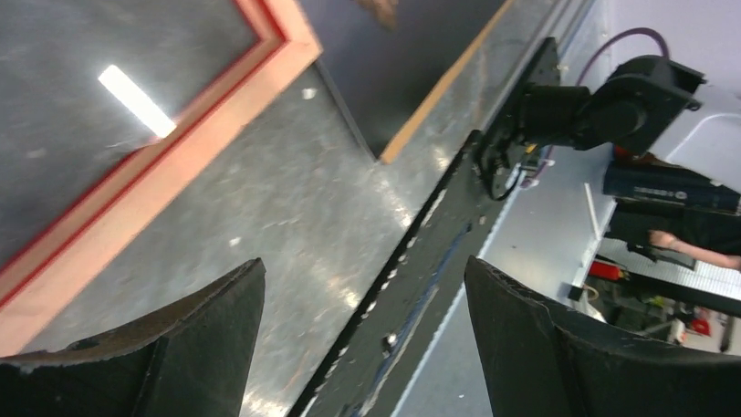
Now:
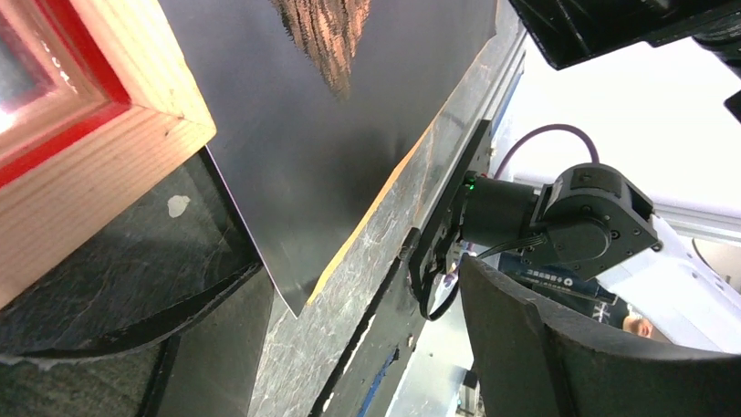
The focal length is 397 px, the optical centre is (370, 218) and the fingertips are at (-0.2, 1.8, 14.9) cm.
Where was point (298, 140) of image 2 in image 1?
[364, 57]
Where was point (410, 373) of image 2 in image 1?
[489, 252]
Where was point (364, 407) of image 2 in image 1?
[444, 261]
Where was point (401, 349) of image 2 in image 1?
[473, 225]
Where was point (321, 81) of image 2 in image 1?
[374, 22]
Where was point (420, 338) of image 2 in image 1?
[497, 227]
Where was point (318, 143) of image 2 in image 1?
[379, 60]
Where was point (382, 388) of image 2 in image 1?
[458, 251]
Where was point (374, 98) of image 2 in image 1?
[417, 29]
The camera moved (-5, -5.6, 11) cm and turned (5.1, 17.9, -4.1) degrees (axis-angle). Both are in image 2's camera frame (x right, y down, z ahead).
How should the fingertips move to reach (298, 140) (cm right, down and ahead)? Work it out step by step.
In image 1: (364, 57)
Lens distortion: small
Corrected for the turn = (364, 57) rotated by (-5.1, -17.9, 4.1) degrees = (248, 86)
Shift in y = 86 - 140 = -54 px
Pixels from centre = 86 - 218 = -132 px
Depth = (focal length * move down - pixels from centre * move ahead) / shift = (397 * (-5.6) - (-132) * 11) / (-54) = (-2223.2 - (-1452)) / (-54) = -771.2 / (-54) = 14.3 cm
Right of the camera = (x - centre x) * depth / focal length = (298 - 370) * 14.3 / 397 = -2.6 cm
Down from the camera = (y - centre y) * depth / focal length = (140 - 218) * 14.3 / 397 = -2.8 cm
From the fingertips = (right, down, depth) - fingertips = (-2.6, -2.8, 14.3) - (-0.2, 1.8, 14.9) = (-2.4, -4.6, -0.6) cm
Between the fingers? no
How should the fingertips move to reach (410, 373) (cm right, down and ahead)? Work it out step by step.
In image 1: (489, 252)
Lens distortion: small
Corrected for the turn = (489, 252) rotated by (-5.1, -17.9, 4.1) degrees = (358, 290)
Shift in y = 290 - 373 = -83 px
Pixels from centre = 290 - 218 = 72 px
Depth = (focal length * move down - pixels from centre * move ahead) / shift = (397 * (-5.6) - 72 * 11) / (-83) = (-2223.2 - 792) / (-83) = -3015.2 / (-83) = 36.3 cm
Right of the camera = (x - centre x) * depth / focal length = (410 - 370) * 36.3 / 397 = 3.7 cm
Down from the camera = (y - centre y) * depth / focal length = (373 - 218) * 36.3 / 397 = 14.2 cm
From the fingertips = (right, down, depth) - fingertips = (3.7, 14.2, 36.3) - (-0.2, 1.8, 14.9) = (3.9, 12.4, 21.4) cm
Between the fingers? no
